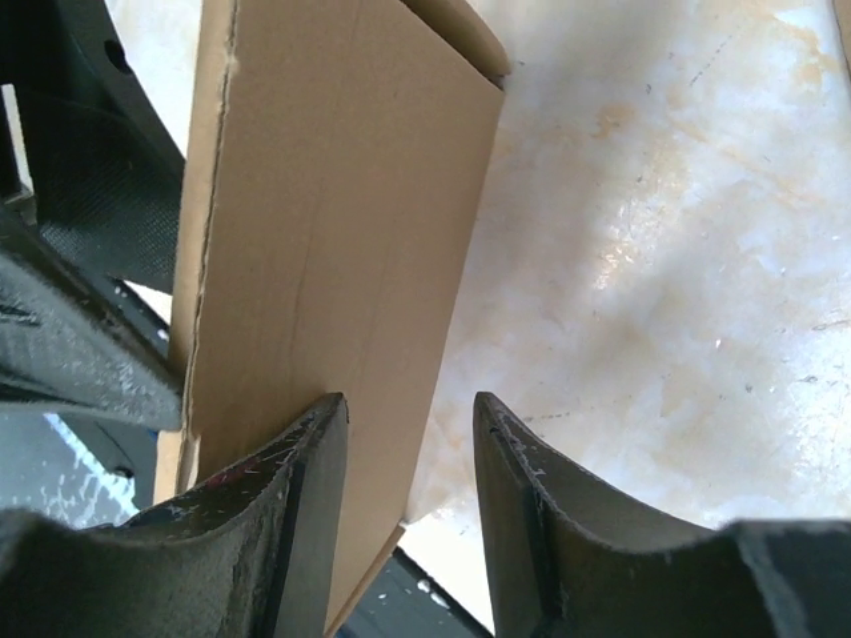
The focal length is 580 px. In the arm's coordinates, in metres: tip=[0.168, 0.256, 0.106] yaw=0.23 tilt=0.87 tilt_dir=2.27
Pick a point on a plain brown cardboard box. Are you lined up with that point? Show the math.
Plain brown cardboard box: at (346, 108)
Where the gripper would land if lowered vertically: (525, 349)
Error right in the picture ≈ -0.014 m
Error up in the picture ≈ 0.073 m
Picture right, in the arm's axes = (cos(yaw), sin(yaw)) = (cos(0.23), sin(0.23)) = (0.974, 0.228)
Picture up, in the arm's axes = (-sin(yaw), cos(yaw)) = (-0.228, 0.974)
Move = error right × picture right + error up × picture up = -0.014 × (0.974, 0.228) + 0.073 × (-0.228, 0.974) = (-0.030, 0.068) m
Target = tip + move = (0.168, 0.256) + (-0.030, 0.068) = (0.138, 0.324) m
Distance to move = √((-0.030)² + 0.068²) = 0.074 m
Lined up (within 0.02 m)? 0.074 ≥ 0.02, so no
